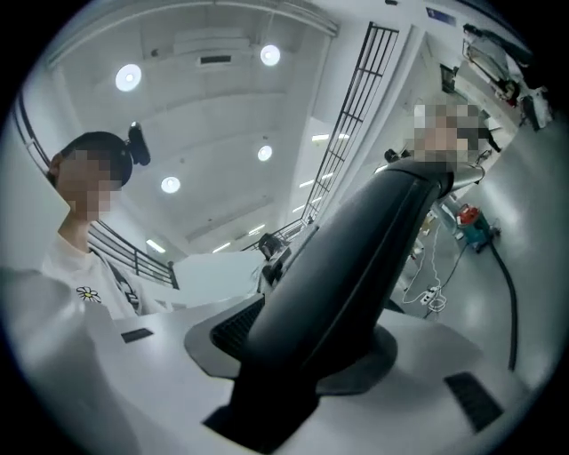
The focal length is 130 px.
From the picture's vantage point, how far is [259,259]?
12.506 feet

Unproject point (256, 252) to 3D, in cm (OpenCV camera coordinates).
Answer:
(-98.3, 71.6, 396.2)

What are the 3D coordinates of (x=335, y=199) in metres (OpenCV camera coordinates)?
(1.642, -1.050, 4.520)

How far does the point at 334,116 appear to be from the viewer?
10.341 ft

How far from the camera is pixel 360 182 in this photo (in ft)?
14.13

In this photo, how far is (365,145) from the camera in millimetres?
2808

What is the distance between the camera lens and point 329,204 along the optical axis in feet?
15.89

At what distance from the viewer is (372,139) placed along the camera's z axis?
2600mm

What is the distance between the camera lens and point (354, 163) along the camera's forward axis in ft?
10.95

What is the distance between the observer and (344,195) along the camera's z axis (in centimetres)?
429.0

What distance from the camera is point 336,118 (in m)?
3.15

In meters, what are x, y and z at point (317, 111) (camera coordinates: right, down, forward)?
(0.937, -3.834, 3.478)
